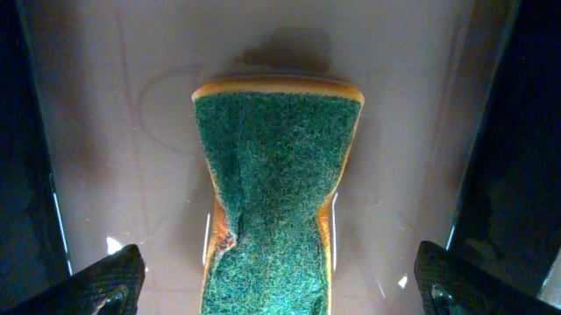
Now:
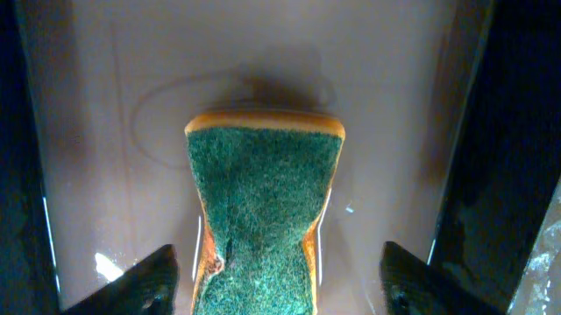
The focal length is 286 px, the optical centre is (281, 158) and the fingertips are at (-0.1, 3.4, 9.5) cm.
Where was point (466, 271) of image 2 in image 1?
[493, 247]
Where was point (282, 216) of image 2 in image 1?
[297, 187]
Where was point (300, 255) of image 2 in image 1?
[314, 230]
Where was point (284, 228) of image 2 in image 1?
[298, 201]
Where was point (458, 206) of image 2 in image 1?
[486, 181]
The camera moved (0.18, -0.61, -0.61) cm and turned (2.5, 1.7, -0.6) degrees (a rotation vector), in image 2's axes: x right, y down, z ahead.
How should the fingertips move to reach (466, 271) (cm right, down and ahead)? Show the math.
In image 1: (493, 247)
Lens distortion: small
Without the rotation = (493, 247) rotated by (-2.5, -1.7, 0.6) degrees = (482, 261)
Parallax in x = 482 - 466 = 16 px
Pixels from centre = 482 - 281 = 201 px
Depth = (focal length * move right - pixels from centre * move ahead) / parallax = (286 * 0.18 - 201 * (-0.61)) / 16 = (51.48 - (-122.61)) / 16 = 174.09 / 16 = 10.9 cm
Right of the camera ≈ 7.2 cm
Down from the camera ≈ 4.4 cm
From the fingertips = (right, down, depth) - fingertips = (7.2, 4.4, 10.9) - (-0.1, 3.4, 9.5) = (7.3, 1.0, 1.4) cm
If I closed now, would that point be between the fingertips? no
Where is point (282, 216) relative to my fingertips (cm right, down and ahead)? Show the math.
In image 1: (297, 187)
Lens distortion: small
Without the rotation = (297, 187) rotated by (-2.5, -1.7, 0.6) degrees = (288, 200)
Parallax in y = 200 - 216 = -16 px
Pixels from centre = 200 - 158 = 42 px
Depth = (focal length * move down - pixels from centre * move ahead) / parallax = (286 * (-0.61) - 42 * (-0.61)) / (-16) = (-174.46 - (-25.62)) / (-16) = -148.84 / (-16) = 9.3 cm
Right of the camera = (x - centre x) * depth / focal length = (282 - 281) * 9.3 / 286 = 0.0 cm
Down from the camera = (y - centre y) * depth / focal length = (216 - 158) * 9.3 / 286 = 1.9 cm
From the fingertips = (right, down, depth) - fingertips = (0.0, 1.9, 9.3) - (-0.1, 3.4, 9.5) = (0.1, -1.5, -0.2) cm
If I closed now, would that point be between the fingertips? maybe
